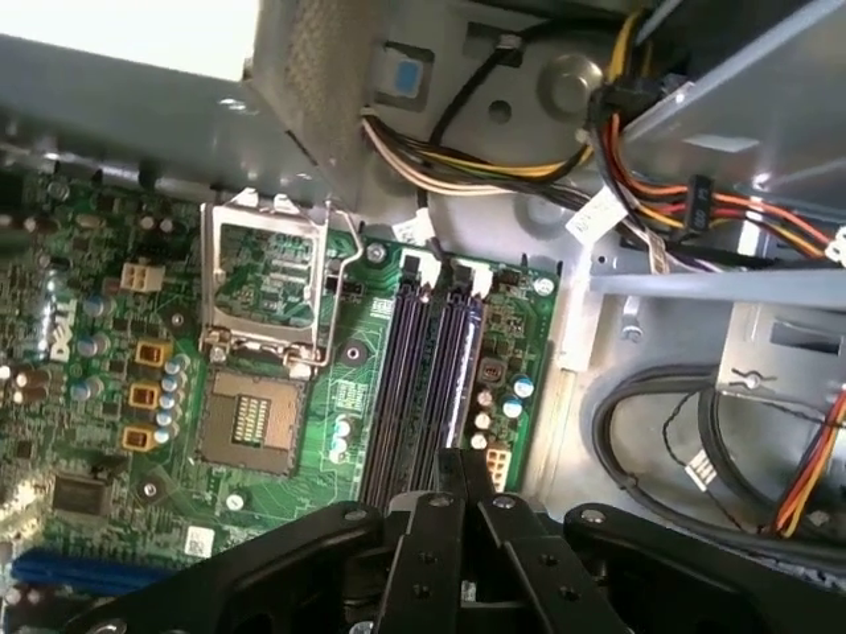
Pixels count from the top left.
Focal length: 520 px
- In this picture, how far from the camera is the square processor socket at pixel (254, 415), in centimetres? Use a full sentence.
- Measured from the camera, the square processor socket at pixel (254, 415) is 22.3 centimetres away.
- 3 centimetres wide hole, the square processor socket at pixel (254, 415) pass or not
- No.
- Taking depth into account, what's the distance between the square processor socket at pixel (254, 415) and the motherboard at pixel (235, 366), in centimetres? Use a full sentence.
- The square processor socket at pixel (254, 415) and the motherboard at pixel (235, 366) are 2.2 centimetres apart.
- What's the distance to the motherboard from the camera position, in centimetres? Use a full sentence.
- The motherboard has a depth from the camera of 22.0 centimetres.
